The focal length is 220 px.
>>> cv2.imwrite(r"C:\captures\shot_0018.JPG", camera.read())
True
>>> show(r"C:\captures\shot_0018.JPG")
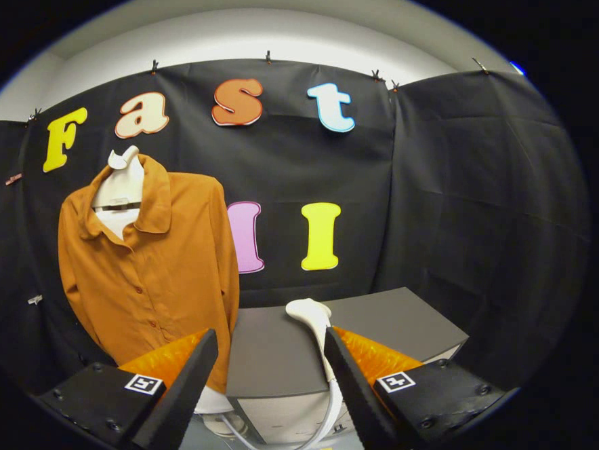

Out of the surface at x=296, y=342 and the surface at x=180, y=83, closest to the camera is the surface at x=296, y=342.
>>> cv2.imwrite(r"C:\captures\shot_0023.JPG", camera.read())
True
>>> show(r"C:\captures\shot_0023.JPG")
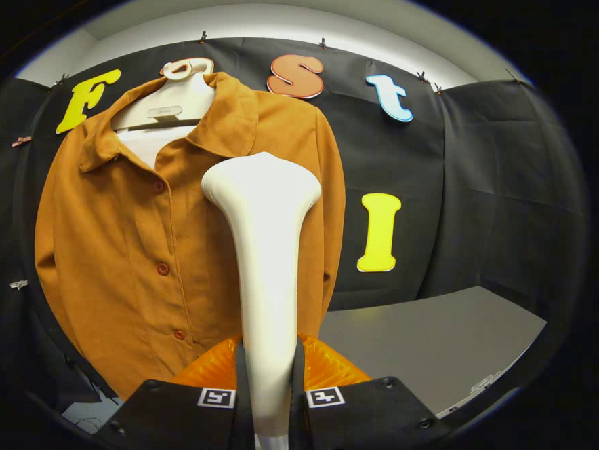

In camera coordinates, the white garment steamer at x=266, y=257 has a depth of 12 cm.
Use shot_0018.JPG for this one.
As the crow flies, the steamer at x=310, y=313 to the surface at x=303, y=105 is 83 cm.
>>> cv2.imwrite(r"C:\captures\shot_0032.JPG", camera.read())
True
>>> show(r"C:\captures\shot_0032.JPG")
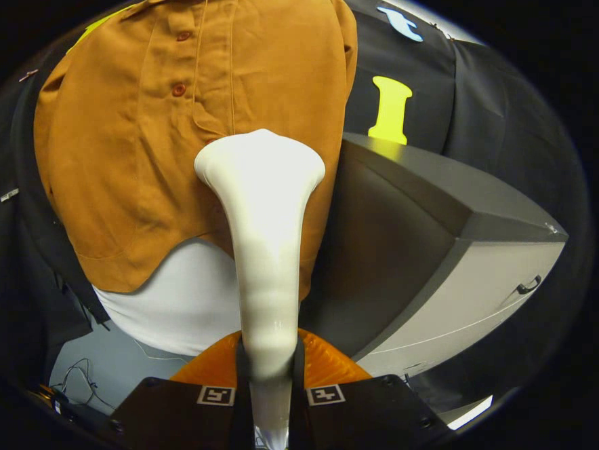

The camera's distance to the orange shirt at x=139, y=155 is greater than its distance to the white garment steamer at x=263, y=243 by 6 cm.
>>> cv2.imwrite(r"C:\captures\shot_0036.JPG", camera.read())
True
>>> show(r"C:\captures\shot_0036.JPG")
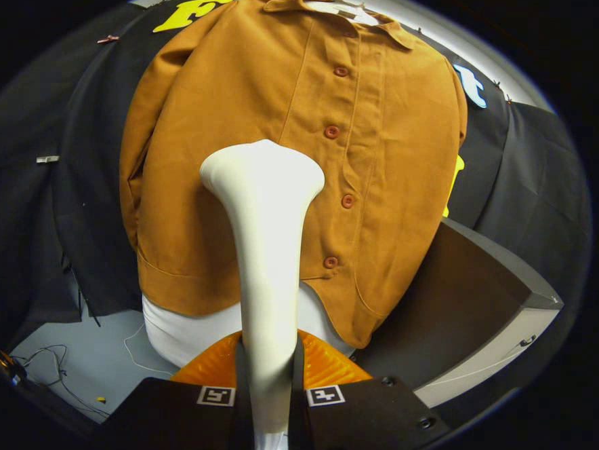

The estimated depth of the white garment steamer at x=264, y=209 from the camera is 13 cm.
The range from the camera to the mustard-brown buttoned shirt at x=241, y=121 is 20 cm.
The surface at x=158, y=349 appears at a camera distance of 24 cm.
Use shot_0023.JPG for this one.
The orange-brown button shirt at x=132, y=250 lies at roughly 19 cm from the camera.
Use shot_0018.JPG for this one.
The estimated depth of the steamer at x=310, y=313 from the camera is 44 cm.
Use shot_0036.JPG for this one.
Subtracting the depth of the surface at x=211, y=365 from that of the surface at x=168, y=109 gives 9 cm.
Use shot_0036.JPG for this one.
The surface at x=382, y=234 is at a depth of 24 cm.
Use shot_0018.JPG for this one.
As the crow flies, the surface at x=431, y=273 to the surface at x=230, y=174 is 93 cm.
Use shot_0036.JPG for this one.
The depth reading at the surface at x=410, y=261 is 24 cm.
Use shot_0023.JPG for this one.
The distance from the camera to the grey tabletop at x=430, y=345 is 25 cm.
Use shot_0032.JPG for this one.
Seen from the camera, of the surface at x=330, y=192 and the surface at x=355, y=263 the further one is the surface at x=330, y=192.
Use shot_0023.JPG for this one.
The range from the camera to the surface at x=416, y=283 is 84 cm.
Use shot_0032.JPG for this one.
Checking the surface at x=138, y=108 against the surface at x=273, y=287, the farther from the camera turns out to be the surface at x=138, y=108.
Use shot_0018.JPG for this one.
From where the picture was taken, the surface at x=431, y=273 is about 82 cm away.
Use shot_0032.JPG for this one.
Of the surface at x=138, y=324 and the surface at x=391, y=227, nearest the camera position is the surface at x=391, y=227.
